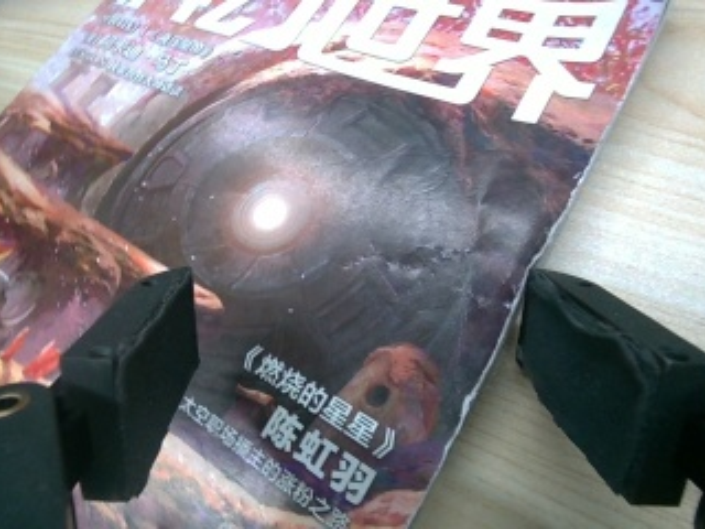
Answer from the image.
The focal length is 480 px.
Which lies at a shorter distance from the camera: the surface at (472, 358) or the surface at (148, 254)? the surface at (472, 358)
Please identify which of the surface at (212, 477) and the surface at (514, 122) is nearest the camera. the surface at (212, 477)
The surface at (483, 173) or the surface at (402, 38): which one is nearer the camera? the surface at (483, 173)
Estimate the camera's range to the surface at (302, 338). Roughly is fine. 11 cm
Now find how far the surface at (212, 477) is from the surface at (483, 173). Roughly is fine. 9 cm
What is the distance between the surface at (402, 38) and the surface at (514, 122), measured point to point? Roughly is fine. 5 cm
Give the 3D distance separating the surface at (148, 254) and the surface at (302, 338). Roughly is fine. 5 cm
